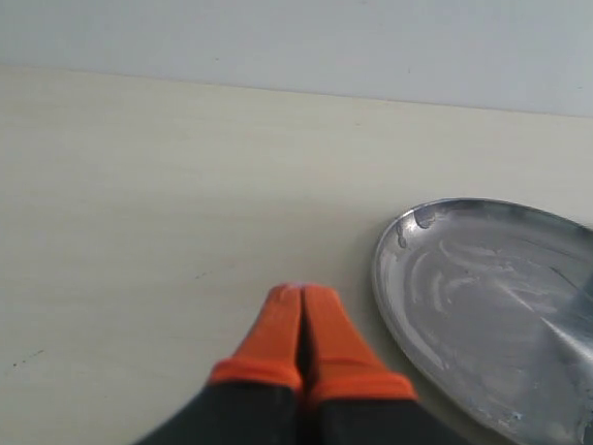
Input: Depth reading at the plate located at (489, 296) (cm)? Digits only.
Output: 38.9
Input: the depth at the spot at pixel (319, 230) (cm)? Digits only.
Output: 43.1
Input: The spot at pixel (237, 199) and the spot at pixel (248, 424): which of them is farther from the lens?
Output: spot at pixel (237, 199)
Input: Does the spot at pixel (553, 106) fall at a range of less than 30 centimetres from the camera?
Output: no
Input: Which is farther from the spot the photo was taken from, the spot at pixel (355, 339) or the spot at pixel (65, 356)?
Output: spot at pixel (65, 356)
Input: I'd like the distance from the camera to the spot at pixel (148, 119). (Unit: cm) Digits only.
Output: 54.7
